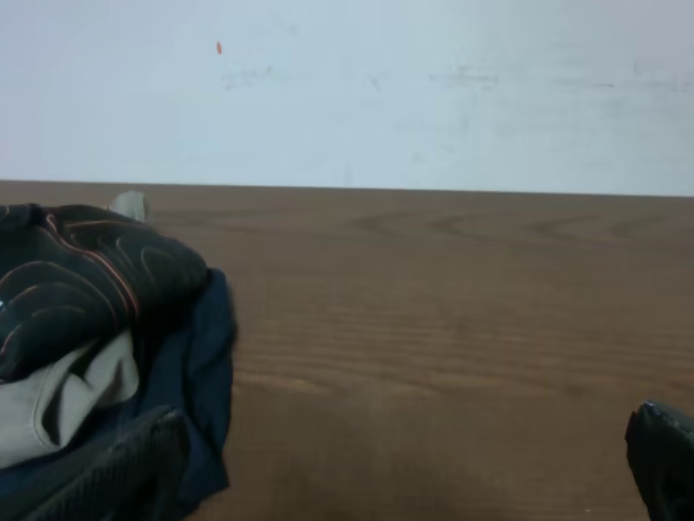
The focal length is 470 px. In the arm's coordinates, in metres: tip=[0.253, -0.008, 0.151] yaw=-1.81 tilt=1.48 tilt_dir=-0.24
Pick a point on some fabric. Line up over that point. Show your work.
Fabric: at (16, 420)
Going straight down, the gripper lands: below the image
Offset right in the image ≈ -0.167 m
Offset up in the image ≈ 0.073 m
Image right, in the arm's axes = (cos(yaw), sin(yaw)) = (cos(-1.81), sin(-1.81)) = (-0.237, -0.972)
Image up, in the arm's axes = (-sin(yaw), cos(yaw)) = (0.972, -0.237)
Move = offset right × image right + offset up × image up = -0.167 × (-0.237, -0.972) + 0.073 × (0.972, -0.237) = (0.111, 0.145) m
Target = tip + move = (0.253, -0.008) + (0.111, 0.145) = (0.364, 0.137) m
Distance to move = √(0.111² + 0.145²) = 0.183 m
Lined up before the move (within 0.02 m)? 0.183 ≥ 0.02, so no
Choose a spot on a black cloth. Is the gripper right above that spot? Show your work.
Black cloth: at (182, 345)
Going straight down, the gripper lands: below the image
Offset right in the image ≈ -0.146 m
Offset up in the image ≈ 0.177 m
Image right, in the arm's axes = (cos(yaw), sin(yaw)) = (cos(-1.81), sin(-1.81)) = (-0.237, -0.972)
Image up, in the arm's axes = (-sin(yaw), cos(yaw)) = (0.972, -0.237)
Move = offset right × image right + offset up × image up = -0.146 × (-0.237, -0.972) + 0.177 × (0.972, -0.237) = (0.207, 0.100) m
Target = tip + move = (0.253, -0.008) + (0.207, 0.100) = (0.460, 0.092) m
Distance to move = √(0.207² + 0.100²) = 0.230 m
Lined up (within 0.02 m)? 0.230 ≥ 0.02, so no
